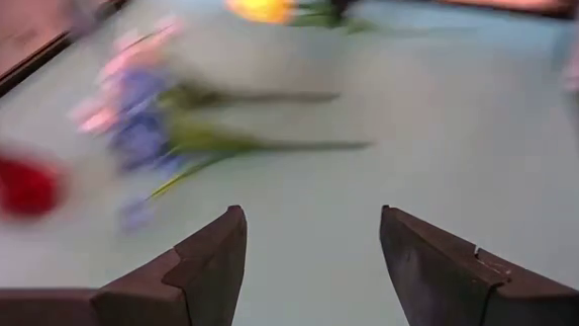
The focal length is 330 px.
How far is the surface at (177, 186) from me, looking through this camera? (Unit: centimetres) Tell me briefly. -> Estimated at 34.3 centimeters.
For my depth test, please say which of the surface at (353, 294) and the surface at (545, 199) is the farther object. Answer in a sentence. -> That would be the surface at (545, 199).
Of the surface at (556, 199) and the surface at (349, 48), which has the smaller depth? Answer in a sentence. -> The surface at (556, 199) is nearer the lens.
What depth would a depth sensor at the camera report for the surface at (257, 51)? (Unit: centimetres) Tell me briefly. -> Close to 49.2 centimeters.
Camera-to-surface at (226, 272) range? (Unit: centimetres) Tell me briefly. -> About 8.1 centimeters from the camera.
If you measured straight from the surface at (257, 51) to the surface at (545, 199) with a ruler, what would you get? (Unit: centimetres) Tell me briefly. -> About 40.1 centimeters apart.
